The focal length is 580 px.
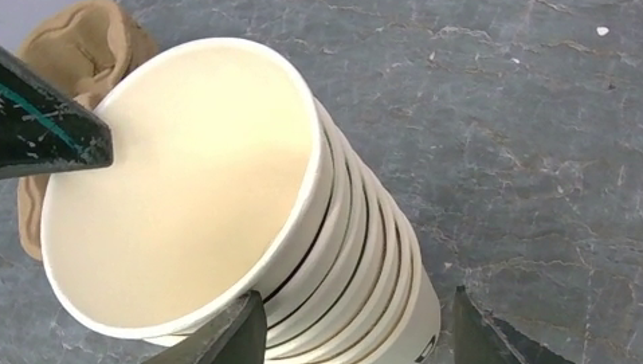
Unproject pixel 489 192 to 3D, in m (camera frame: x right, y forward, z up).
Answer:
(0.103, 0.349, -0.007)

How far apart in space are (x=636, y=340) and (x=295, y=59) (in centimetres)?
31.7

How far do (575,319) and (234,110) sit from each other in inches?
8.46

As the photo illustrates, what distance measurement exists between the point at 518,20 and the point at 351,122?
0.437ft

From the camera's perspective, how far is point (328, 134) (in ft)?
0.520

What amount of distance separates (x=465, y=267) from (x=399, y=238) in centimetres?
14.0

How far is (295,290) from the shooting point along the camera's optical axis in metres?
0.151

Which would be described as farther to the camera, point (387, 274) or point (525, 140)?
point (525, 140)

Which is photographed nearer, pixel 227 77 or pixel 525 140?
pixel 227 77

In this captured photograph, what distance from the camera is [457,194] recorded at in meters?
0.359

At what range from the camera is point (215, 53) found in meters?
0.178

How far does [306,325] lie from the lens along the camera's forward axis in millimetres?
167

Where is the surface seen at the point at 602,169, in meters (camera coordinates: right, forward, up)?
(0.162, 0.325, 0.007)

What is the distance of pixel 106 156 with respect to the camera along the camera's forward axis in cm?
18.4

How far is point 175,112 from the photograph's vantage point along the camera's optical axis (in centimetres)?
19.2

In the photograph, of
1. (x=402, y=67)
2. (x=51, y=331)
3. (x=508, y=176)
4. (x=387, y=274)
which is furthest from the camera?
(x=51, y=331)

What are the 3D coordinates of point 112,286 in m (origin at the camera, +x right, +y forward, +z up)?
(-0.063, 0.177, -0.032)

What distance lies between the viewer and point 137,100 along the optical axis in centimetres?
18.7

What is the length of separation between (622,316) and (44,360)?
409 mm

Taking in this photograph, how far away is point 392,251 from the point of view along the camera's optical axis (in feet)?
0.645

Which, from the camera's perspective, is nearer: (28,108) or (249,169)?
(28,108)

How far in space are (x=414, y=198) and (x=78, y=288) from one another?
24.0 centimetres

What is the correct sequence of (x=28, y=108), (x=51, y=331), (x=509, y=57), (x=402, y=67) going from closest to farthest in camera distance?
(x=28, y=108) < (x=509, y=57) < (x=402, y=67) < (x=51, y=331)
